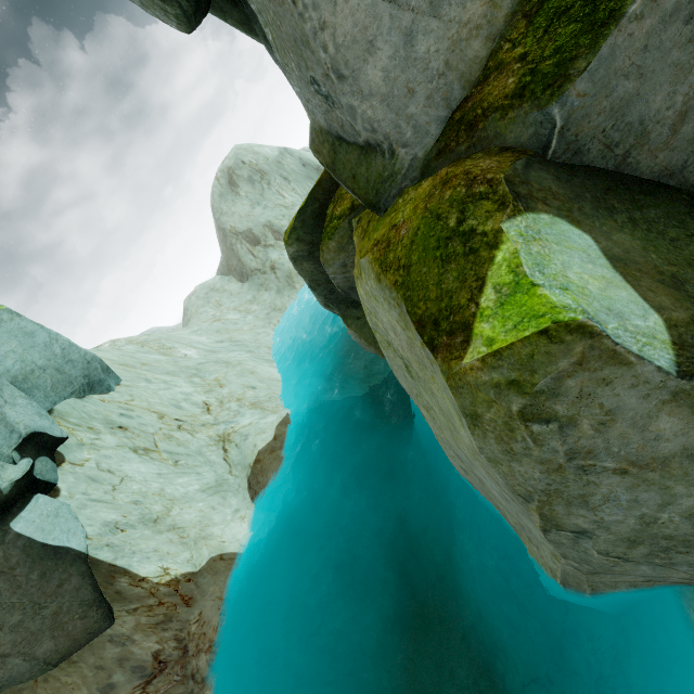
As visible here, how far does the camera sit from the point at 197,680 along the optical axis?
11102mm

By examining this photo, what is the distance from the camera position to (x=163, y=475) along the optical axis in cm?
1584

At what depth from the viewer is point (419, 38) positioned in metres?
3.96

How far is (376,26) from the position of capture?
3920mm

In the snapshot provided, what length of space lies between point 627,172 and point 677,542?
4053 mm

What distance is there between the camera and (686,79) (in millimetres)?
3303

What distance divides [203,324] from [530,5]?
31803 mm

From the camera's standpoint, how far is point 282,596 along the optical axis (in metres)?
12.6

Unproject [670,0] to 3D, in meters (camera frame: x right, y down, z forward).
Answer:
(2.76, -2.95, 2.96)

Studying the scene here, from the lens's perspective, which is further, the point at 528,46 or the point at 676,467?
the point at 528,46

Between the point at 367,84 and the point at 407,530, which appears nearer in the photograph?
the point at 367,84

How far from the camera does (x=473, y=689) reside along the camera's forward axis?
32.4ft

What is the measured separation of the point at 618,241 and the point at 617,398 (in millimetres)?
1569

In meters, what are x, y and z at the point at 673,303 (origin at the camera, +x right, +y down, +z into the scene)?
(2.87, -0.39, 3.05)

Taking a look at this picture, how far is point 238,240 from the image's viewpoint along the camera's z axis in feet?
122

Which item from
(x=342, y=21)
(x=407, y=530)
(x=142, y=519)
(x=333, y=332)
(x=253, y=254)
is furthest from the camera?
(x=253, y=254)

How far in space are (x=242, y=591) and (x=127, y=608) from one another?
3.89 metres

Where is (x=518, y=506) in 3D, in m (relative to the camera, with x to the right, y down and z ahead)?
(2.24, 2.08, 4.52)

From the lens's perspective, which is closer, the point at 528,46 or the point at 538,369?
the point at 538,369

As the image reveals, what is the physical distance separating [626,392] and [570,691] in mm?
8184

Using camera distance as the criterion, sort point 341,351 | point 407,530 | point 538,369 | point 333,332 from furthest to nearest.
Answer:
point 333,332
point 341,351
point 407,530
point 538,369

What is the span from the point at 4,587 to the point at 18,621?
3.55ft

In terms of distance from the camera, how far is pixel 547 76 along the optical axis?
338 centimetres
